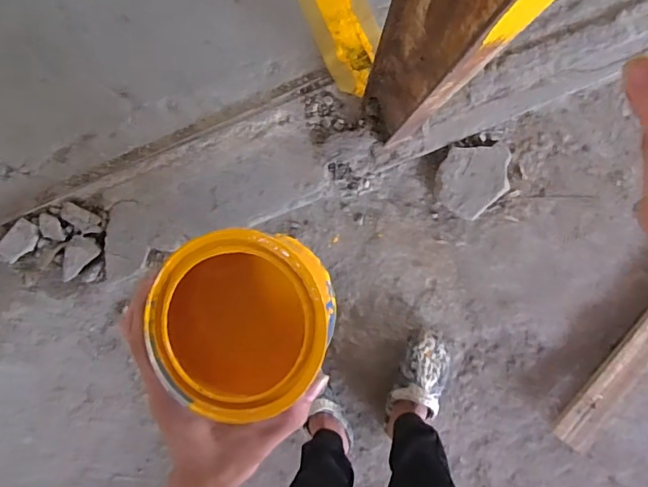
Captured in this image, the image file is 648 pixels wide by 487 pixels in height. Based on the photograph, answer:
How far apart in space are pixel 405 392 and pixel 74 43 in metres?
1.111

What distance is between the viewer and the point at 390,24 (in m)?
0.655

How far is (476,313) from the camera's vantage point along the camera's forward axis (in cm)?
119.4

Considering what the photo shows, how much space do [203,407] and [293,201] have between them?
88.4cm

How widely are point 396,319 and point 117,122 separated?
82.6 cm

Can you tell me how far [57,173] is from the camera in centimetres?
118.8

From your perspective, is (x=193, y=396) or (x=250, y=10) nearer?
(x=193, y=396)

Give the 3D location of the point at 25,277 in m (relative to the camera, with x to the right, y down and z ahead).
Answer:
(-0.750, 0.083, 1.194)

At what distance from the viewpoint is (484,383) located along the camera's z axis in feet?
3.958

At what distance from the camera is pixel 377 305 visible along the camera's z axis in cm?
119.7

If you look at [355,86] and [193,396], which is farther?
[355,86]

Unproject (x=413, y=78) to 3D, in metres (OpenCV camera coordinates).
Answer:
(0.137, -0.259, 0.755)

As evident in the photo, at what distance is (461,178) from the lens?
1.136 metres

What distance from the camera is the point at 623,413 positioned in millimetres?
1199

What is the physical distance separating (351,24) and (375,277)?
23.37 inches

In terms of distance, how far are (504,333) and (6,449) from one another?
1.230 meters

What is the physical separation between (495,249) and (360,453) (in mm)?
568

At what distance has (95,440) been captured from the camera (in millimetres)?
1234

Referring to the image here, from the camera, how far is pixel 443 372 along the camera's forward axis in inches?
45.08

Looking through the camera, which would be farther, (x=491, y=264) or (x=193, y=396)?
(x=491, y=264)

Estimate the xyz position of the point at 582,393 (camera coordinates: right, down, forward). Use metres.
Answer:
(0.574, 0.327, 1.184)
